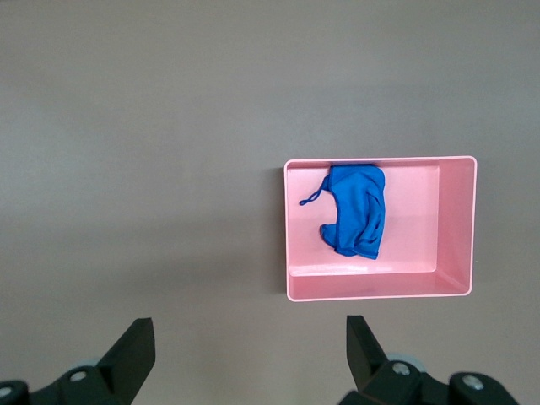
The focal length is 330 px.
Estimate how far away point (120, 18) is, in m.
0.598
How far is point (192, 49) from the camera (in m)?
0.606
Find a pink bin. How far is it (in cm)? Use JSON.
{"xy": [424, 261], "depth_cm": 66.3}
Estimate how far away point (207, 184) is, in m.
0.638
